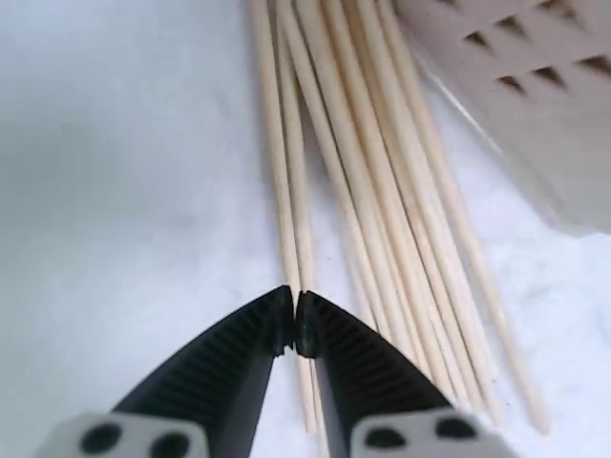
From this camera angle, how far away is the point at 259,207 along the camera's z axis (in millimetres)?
167

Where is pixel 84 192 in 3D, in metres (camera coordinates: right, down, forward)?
(-0.084, -0.013, 0.156)

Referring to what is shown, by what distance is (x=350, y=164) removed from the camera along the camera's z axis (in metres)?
0.147

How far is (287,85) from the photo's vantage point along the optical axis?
150 mm

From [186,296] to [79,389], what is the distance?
2.20 inches

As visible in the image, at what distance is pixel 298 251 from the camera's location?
6.48 inches

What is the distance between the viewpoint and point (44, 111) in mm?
148

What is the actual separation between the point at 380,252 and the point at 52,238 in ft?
0.392

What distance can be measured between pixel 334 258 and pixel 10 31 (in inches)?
5.23

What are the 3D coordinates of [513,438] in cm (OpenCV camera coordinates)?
(9.2, 9.8, 20.1)

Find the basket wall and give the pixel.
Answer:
(535,106)

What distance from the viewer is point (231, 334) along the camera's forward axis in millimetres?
111

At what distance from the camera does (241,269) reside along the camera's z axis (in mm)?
170

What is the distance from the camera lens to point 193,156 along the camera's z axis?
15.9 cm

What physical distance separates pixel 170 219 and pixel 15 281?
0.059 metres
